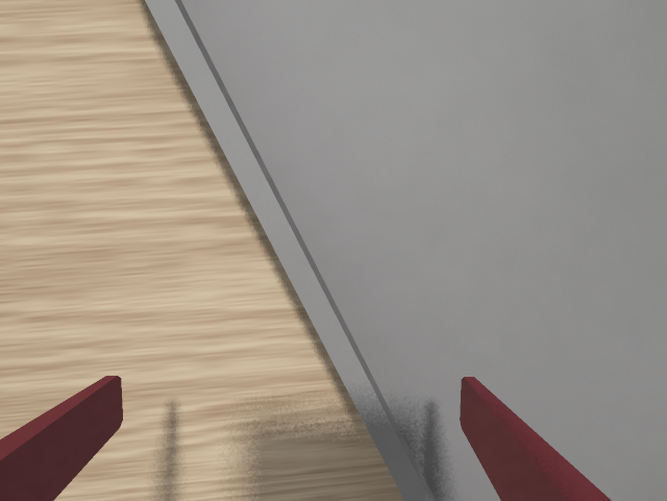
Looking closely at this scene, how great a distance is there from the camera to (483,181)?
0.137 meters

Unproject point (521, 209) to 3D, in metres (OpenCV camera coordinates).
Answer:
(0.063, -0.014, 0.139)

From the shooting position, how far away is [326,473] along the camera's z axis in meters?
0.147

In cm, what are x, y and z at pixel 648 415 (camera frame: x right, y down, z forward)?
(11.2, 5.9, 14.8)

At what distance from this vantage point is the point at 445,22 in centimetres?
13.2

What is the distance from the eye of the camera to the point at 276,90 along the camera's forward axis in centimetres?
13.1

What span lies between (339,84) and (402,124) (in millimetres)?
24

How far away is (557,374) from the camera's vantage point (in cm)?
14.5

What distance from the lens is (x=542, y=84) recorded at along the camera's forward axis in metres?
0.135

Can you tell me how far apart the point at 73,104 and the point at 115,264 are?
0.171 ft

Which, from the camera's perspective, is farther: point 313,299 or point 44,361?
point 44,361

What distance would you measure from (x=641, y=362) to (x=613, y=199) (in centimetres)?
5.8

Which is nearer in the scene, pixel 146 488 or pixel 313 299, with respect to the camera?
pixel 313 299

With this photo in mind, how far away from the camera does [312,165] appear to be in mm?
134

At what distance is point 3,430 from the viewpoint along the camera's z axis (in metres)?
0.141

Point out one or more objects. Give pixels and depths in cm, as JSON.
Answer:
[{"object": "tray", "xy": [461, 212], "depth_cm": 13.8}]

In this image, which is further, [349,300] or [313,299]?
[349,300]

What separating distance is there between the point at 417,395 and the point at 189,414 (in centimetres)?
7.9
